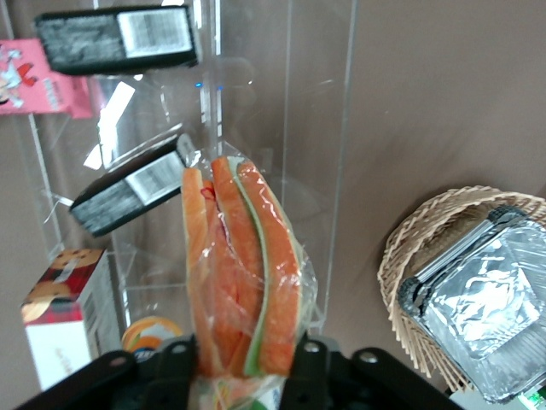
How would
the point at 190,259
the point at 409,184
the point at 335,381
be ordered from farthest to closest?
the point at 409,184 → the point at 190,259 → the point at 335,381

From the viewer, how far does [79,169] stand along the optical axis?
318mm

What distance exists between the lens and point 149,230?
0.351 metres

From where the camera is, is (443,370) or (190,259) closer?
(190,259)

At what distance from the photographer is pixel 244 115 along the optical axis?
12.85 inches

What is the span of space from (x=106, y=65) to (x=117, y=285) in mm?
265

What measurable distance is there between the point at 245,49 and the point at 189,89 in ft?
0.210

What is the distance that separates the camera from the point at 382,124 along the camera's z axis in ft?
1.157

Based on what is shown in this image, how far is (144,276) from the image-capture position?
36.9cm

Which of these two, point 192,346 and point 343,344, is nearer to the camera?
point 192,346

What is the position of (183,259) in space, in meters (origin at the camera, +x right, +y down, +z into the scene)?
(-0.105, 0.061, 0.370)

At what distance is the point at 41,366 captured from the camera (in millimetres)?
260

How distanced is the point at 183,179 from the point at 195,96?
18.4 centimetres

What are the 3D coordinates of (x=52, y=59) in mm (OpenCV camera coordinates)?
(-111, -72, 160)

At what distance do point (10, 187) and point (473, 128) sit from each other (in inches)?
19.26

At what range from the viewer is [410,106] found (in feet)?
1.151

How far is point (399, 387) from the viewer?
0.286 ft

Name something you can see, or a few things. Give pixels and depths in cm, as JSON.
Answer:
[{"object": "sandwich", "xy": [242, 265], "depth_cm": 12.7}]
